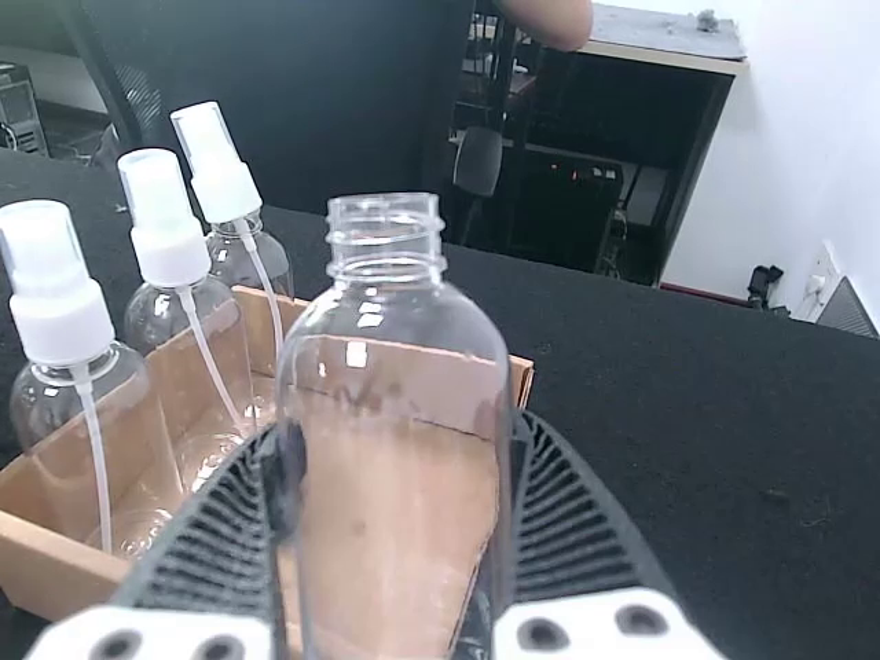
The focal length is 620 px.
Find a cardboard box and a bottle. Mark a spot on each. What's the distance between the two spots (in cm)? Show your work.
Cardboard box: pixel (52, 576), depth ~ 19.3 cm
Bottle: pixel (392, 391), depth ~ 10.8 cm
Offset in the image plane ~ 12.9 cm
Depth offset = 19.3 - 10.8 = 8.5 cm
Total distance = sqrt(offset in the image plane**2 + depth offset**2) = sqrt(12.9**2 + 8.5**2) = 15.4 cm
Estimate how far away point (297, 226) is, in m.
0.47
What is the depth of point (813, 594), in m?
0.25
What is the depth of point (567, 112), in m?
1.56
